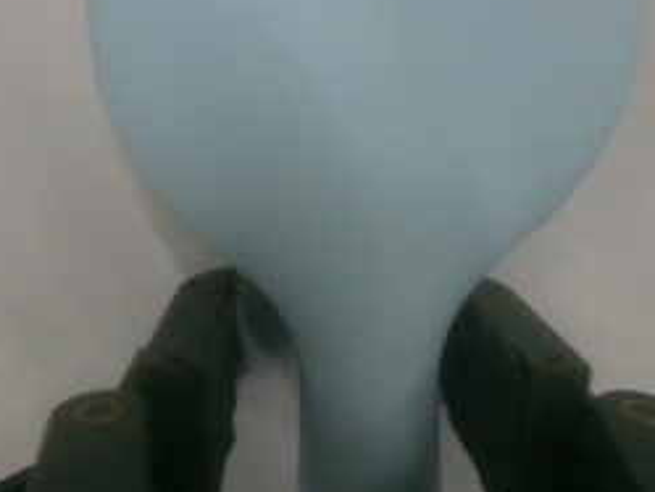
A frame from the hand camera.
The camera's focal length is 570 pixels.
Question: How far does the brush at x=364, y=117 lie from the point of view of this shot? Tell me briefly.
Answer: About 6.8 centimetres.

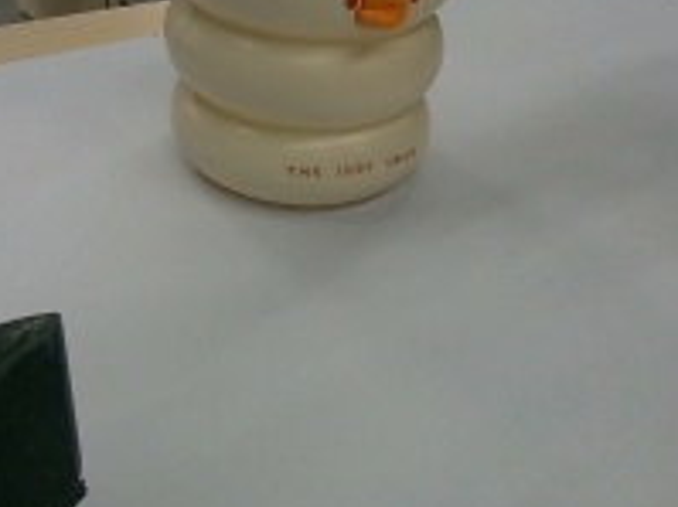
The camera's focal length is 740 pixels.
Question: How far does the cup at x=311, y=35 lie from the point of view of this shot? Tell me briefly.
Answer: About 24.1 centimetres.

